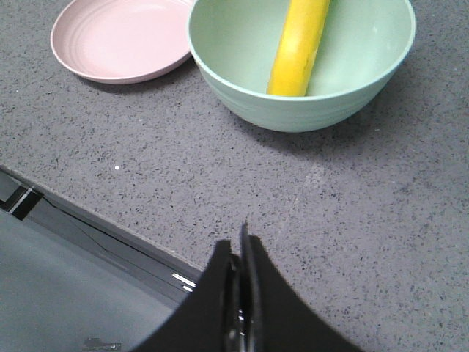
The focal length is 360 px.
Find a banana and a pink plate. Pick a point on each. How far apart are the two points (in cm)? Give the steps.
Banana: at (290, 73), depth: about 34.9 cm
Pink plate: at (118, 42), depth: about 46.5 cm
Difference in the image plane: about 21.4 cm
Depth difference = 46.5 - 34.9 = 11.6 cm
Total distance = sqrt(difference in the image plane^2 + depth difference^2) = sqrt(21.4^2 + 11.6^2) = 24.3 cm
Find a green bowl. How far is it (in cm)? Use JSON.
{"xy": [368, 34], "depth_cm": 36.9}
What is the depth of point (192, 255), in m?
0.312
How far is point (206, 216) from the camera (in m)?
0.331
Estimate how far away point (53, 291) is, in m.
1.217
